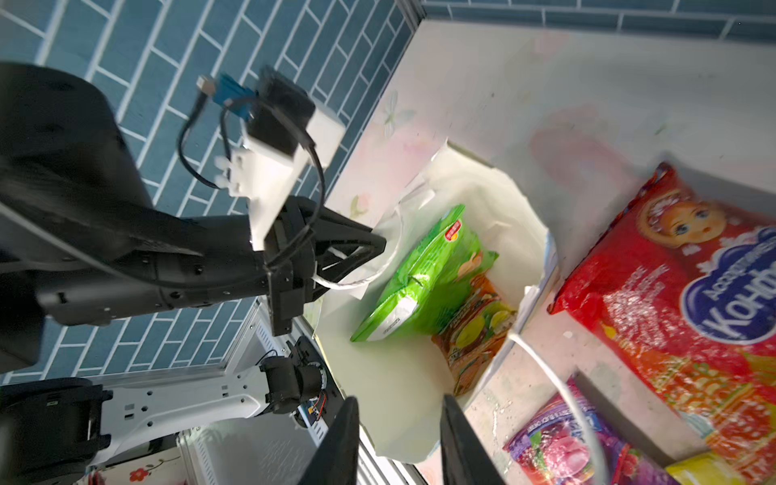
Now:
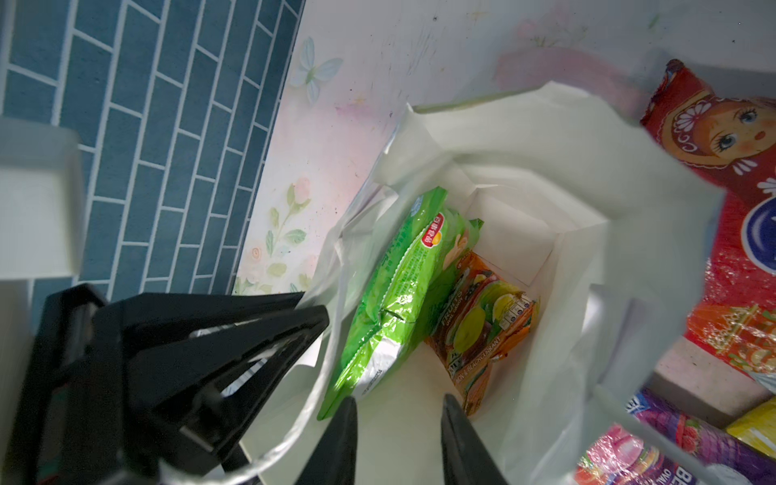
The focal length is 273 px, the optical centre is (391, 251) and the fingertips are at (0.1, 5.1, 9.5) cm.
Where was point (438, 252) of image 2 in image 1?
[454, 247]
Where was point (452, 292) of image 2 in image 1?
[463, 304]
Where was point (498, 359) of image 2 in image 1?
[487, 355]
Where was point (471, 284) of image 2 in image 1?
[479, 300]
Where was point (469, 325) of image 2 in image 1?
[471, 329]
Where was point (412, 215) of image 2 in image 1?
[442, 219]
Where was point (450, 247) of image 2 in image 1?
[466, 259]
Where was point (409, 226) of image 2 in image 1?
[438, 225]
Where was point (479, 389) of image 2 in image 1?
[469, 375]
